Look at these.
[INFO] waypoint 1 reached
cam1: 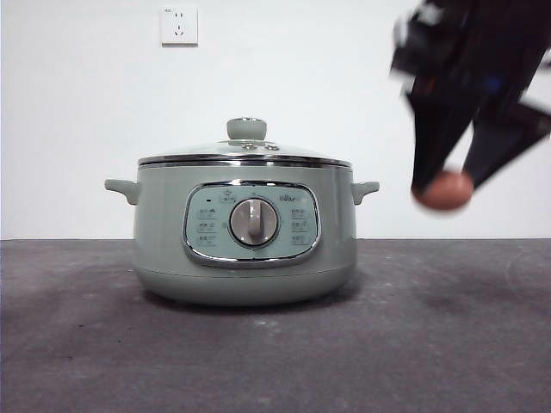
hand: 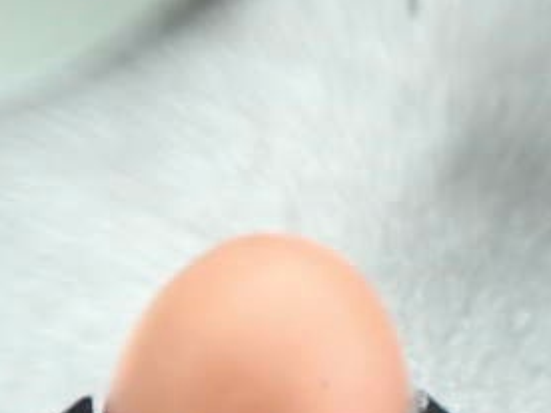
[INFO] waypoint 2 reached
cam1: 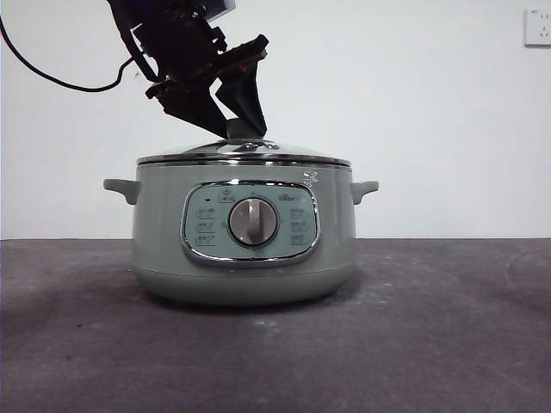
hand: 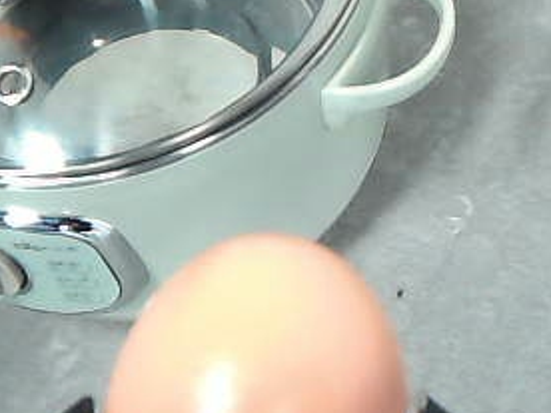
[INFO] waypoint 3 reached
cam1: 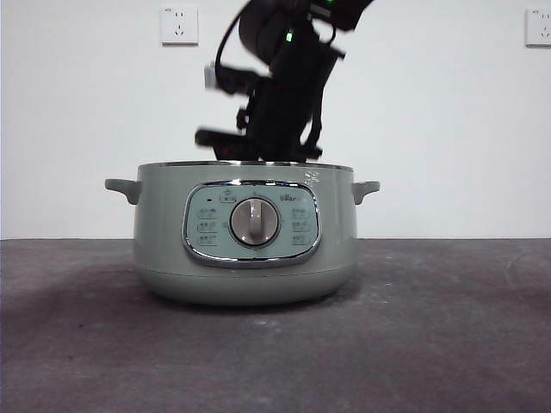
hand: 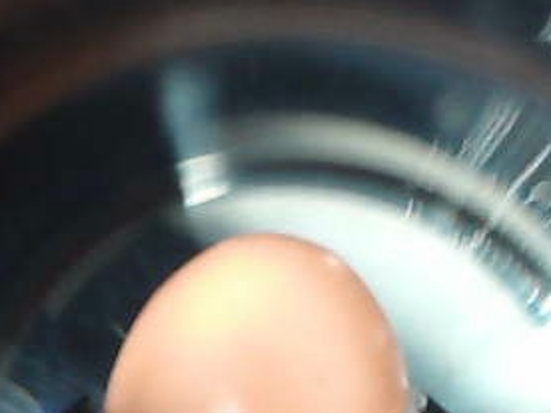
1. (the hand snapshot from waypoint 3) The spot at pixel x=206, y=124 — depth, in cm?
20.7
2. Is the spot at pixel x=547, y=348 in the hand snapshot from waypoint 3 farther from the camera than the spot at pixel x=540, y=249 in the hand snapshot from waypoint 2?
No
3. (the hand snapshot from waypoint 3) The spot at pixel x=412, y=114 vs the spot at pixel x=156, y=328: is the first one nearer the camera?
No
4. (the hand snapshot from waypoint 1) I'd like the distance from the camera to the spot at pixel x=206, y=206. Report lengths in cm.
24.6
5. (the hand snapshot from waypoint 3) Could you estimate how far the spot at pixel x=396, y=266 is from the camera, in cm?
21.6
